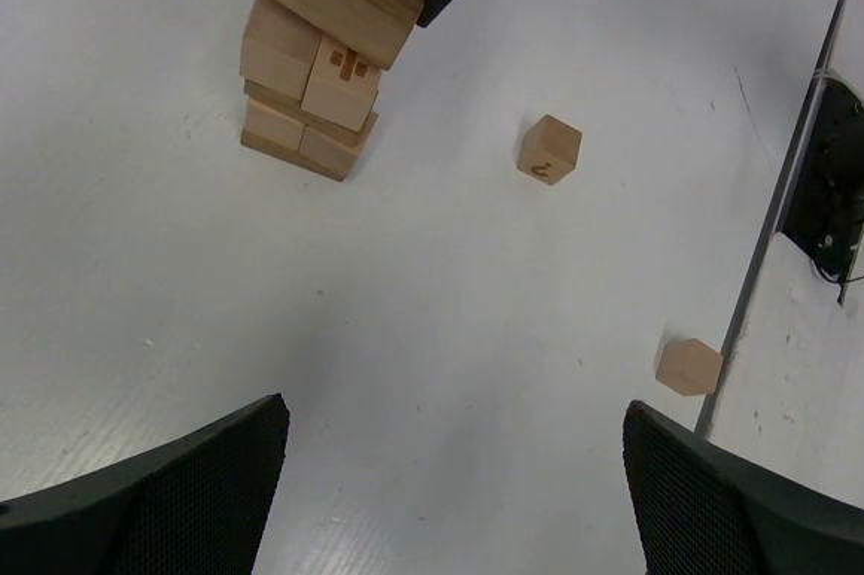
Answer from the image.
Q: If the column index for the small cube @ [551, 145] were accidentally copied from the plain wood block @ [279, 43], would it be too large or too small, with columns numbered left to right?
A: too small
Q: One statement says the plain wood block @ [279, 43] is right of the image centre; another says it is left. Which should be accepted, the second or the first?
A: the second
